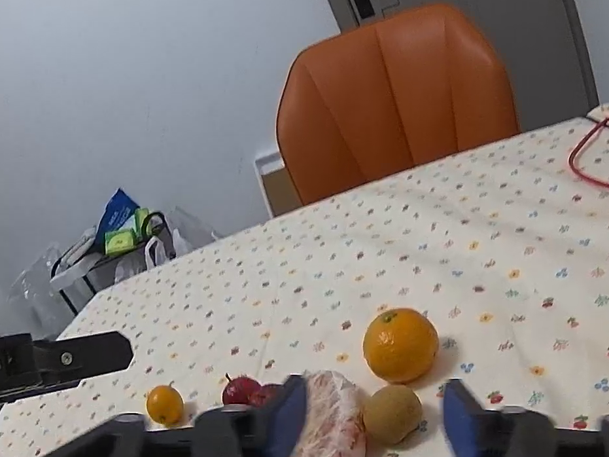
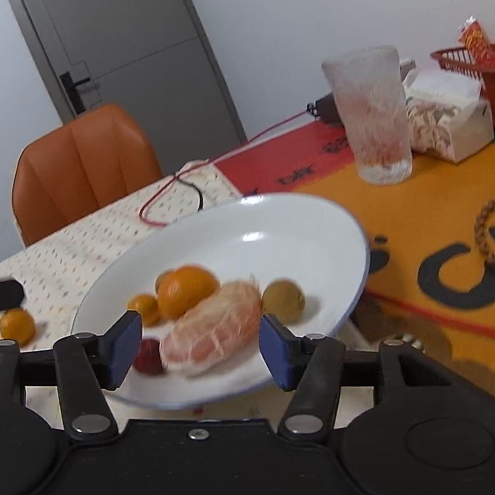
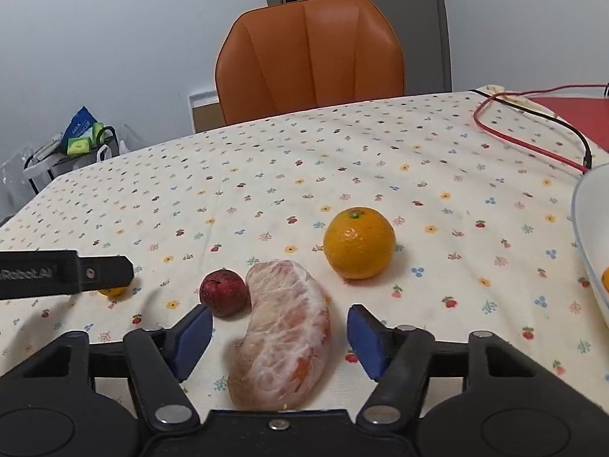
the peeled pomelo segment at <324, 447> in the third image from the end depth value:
21.1 cm
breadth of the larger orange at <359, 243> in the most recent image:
3.9 cm
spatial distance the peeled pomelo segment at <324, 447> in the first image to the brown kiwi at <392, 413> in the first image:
3.5 cm
